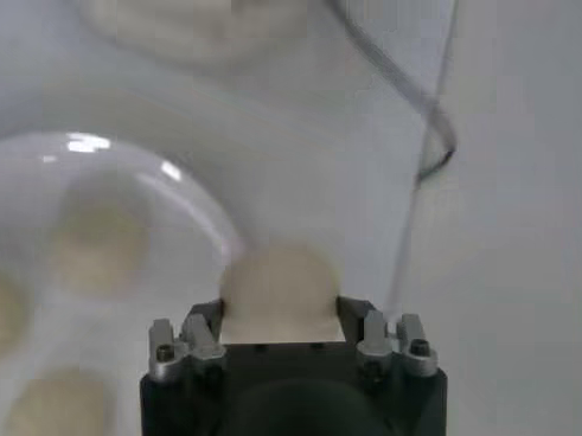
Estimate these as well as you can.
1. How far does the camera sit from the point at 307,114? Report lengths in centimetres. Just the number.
43.6
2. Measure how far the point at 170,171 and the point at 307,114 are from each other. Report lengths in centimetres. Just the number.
16.8
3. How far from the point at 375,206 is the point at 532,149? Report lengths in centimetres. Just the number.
27.7
